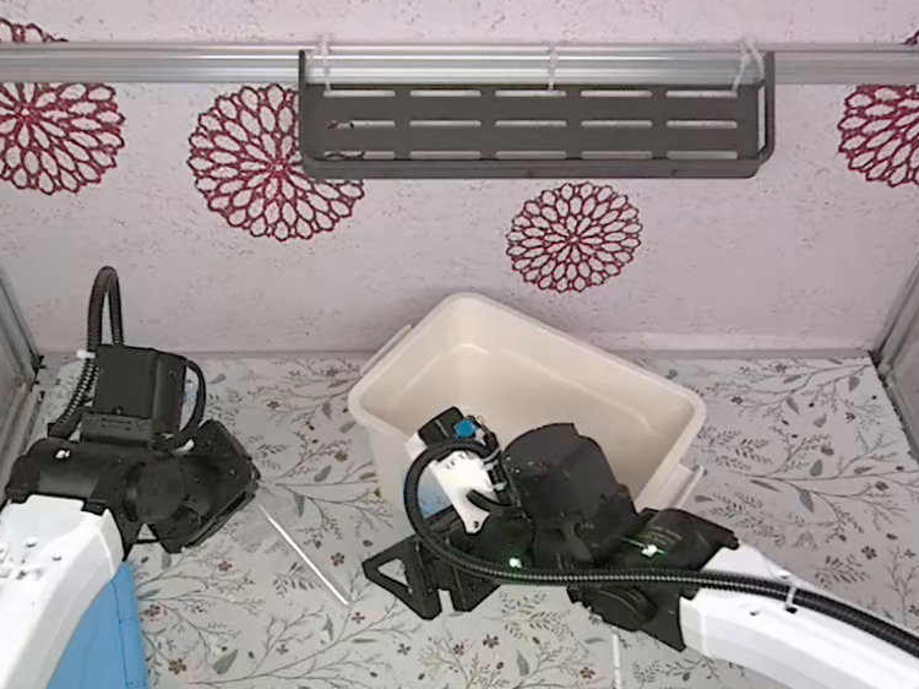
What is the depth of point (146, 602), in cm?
100.5
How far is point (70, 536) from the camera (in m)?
0.530
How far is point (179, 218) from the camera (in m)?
1.111
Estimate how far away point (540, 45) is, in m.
0.951
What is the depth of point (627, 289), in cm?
121.1
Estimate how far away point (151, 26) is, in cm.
93.0
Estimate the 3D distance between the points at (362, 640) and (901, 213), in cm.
83.0
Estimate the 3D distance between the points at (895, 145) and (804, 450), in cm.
37.1
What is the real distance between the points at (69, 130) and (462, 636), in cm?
71.1
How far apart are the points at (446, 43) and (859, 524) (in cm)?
71.7
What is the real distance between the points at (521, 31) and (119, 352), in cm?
57.2
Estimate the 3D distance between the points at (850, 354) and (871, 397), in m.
0.085
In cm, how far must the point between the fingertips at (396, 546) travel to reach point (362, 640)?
22.9
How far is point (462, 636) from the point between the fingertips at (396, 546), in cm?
23.2
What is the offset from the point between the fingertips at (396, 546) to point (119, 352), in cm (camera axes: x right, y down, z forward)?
-18.8, -15.1, -15.5
